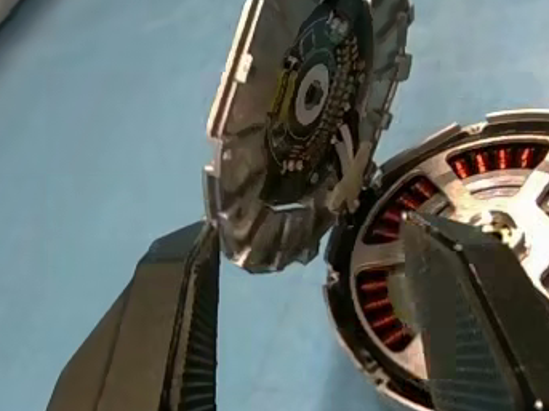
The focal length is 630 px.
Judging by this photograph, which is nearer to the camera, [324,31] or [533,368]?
[533,368]

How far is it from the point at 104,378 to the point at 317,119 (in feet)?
0.312

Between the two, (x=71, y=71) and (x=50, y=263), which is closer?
(x=50, y=263)

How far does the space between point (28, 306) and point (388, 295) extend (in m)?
0.178

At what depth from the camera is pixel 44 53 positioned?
448 mm

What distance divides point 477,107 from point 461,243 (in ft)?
0.530

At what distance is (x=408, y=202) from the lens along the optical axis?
0.182 m

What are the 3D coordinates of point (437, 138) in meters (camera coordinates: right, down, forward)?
(0.048, -0.020, 0.185)

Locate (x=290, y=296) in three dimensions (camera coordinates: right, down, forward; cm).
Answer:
(0.6, 3.1, 22.0)

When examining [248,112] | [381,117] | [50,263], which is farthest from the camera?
[50,263]

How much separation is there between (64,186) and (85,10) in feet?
0.652

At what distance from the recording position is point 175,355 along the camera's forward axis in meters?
0.073

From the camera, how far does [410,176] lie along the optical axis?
0.183 meters

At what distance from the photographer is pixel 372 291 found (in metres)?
0.171

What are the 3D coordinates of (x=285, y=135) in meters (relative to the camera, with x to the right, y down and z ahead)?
(0.003, -0.016, 0.140)

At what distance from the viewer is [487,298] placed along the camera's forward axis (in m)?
0.078

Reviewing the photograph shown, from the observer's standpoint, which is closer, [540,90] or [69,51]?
[540,90]

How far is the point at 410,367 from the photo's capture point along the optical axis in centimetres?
15.4

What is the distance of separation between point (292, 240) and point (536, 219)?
61 millimetres

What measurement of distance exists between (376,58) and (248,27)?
63 millimetres

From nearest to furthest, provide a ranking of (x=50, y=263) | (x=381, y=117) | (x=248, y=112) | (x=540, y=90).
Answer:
(x=248, y=112), (x=381, y=117), (x=540, y=90), (x=50, y=263)

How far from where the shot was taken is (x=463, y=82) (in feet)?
0.816

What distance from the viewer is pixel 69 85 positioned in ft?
1.303
